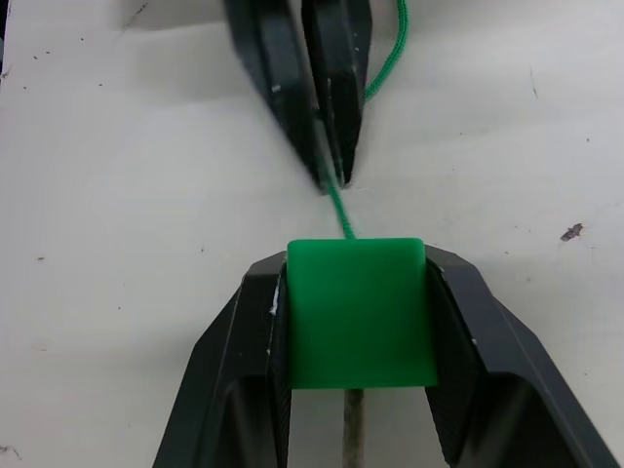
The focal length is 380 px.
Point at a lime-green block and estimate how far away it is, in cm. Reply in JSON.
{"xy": [361, 329], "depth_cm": 7.5}
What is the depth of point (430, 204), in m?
0.104
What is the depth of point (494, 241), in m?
0.101
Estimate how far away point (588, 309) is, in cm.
9.5
